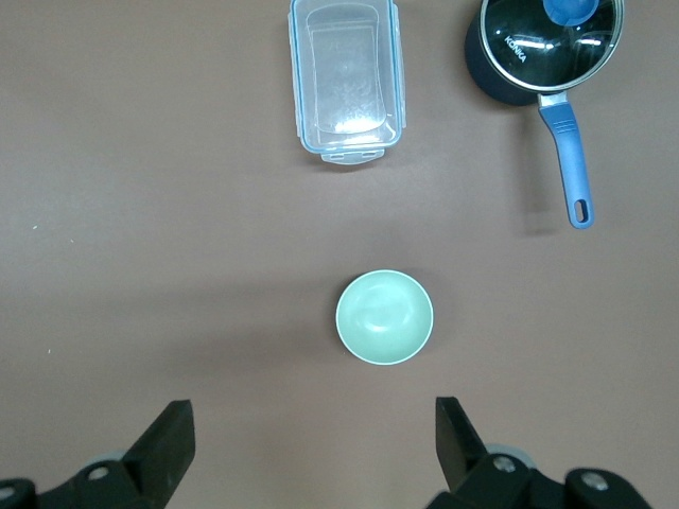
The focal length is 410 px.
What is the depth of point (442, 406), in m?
0.140
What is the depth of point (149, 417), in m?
0.641
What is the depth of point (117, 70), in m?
0.590
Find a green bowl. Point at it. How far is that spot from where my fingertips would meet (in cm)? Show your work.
Where the fingertips would meet: pixel (315, 405), depth ≈ 16.4 cm
Green bowl: pixel (385, 312), depth ≈ 60.9 cm
Forward = object depth − fingertip depth = 60.9 − 16.4 = 44.5 cm
Right of the fingertips ≈ 7.5 cm
Down from the fingertips ≈ 2.3 cm
Straight-line distance = √(forward² + right² + down²) = √(44.5² + 7.5² + 2.3²) = 45.2 cm
